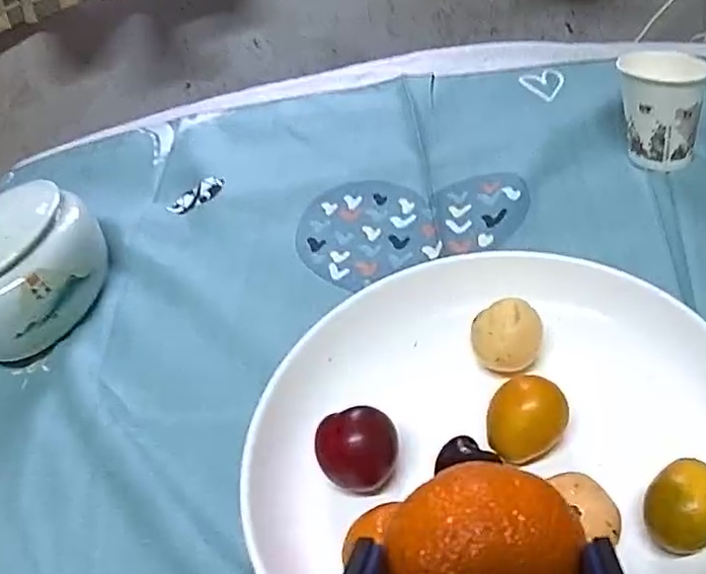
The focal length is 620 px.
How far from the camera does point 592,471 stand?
27.4 cm

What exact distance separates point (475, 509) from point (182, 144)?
0.529 metres

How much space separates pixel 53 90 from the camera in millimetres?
1034

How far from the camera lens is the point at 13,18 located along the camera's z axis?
88.0cm

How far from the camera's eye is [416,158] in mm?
488

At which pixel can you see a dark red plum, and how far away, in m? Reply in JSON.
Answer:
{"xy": [357, 444], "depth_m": 0.273}

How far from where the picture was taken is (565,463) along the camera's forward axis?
0.280 meters

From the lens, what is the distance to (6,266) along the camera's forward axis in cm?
37.7

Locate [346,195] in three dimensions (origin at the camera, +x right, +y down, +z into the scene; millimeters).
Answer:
(-6, -69, 472)

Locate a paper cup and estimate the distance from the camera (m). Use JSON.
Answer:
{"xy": [664, 110], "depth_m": 0.403}

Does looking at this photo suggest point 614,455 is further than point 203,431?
No

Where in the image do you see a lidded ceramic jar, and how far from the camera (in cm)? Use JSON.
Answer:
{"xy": [20, 272], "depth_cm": 38.1}

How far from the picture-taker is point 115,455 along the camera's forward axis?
335 mm

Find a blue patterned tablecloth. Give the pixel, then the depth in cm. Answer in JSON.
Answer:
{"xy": [127, 461], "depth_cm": 33.0}

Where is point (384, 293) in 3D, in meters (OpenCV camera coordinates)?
(0.017, 0.003, 0.348)

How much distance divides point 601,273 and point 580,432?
0.094 m

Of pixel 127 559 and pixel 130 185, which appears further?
pixel 130 185

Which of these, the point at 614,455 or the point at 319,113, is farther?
the point at 319,113

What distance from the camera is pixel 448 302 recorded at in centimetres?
35.0

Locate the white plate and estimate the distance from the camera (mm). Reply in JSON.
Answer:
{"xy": [299, 399], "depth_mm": 315}

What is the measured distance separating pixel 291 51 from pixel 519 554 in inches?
42.35

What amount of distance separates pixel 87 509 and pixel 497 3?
3.334 feet
